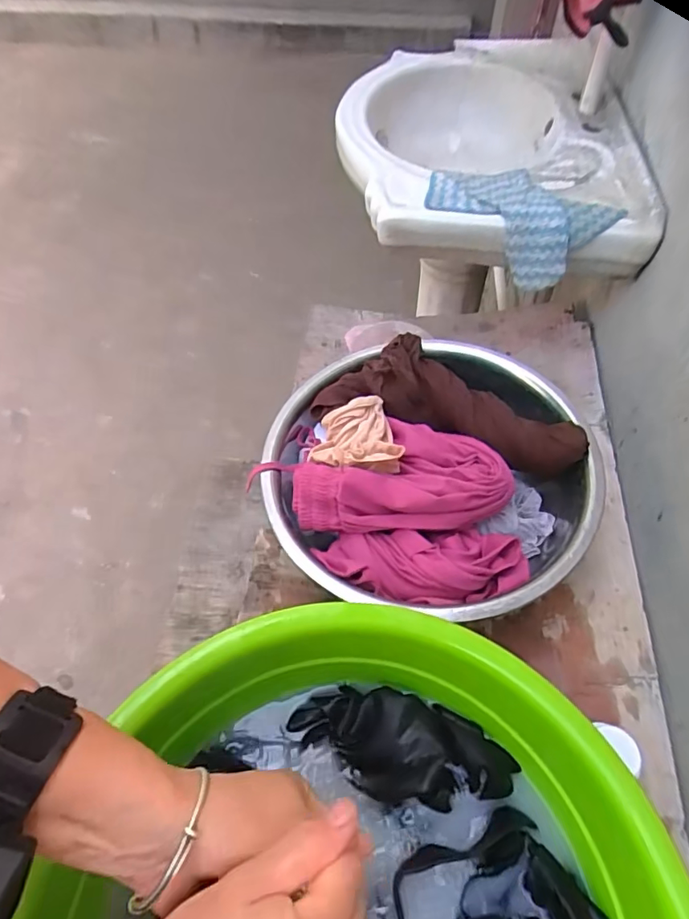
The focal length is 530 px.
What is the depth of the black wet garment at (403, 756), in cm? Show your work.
Edges: (311, 696), (502, 799)
Actual size ≈ 17.7 cm
Size in pixels = √((502 - 311)² + (799 - 696)²) = 217 px
Distance = focal length × actual size / size in pixels = 530 × 17.7 / 217 = 43.2 cm
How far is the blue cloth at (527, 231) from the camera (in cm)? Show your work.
Edges: (433, 172), (597, 237)
Actual size ≈ 21.3 cm
Size in pixels = √((597 - 433)² + (237 - 172)²) = 176 px
Distance = focal length × actual size / size in pixels = 530 × 21.3 / 176 = 64.1 cm
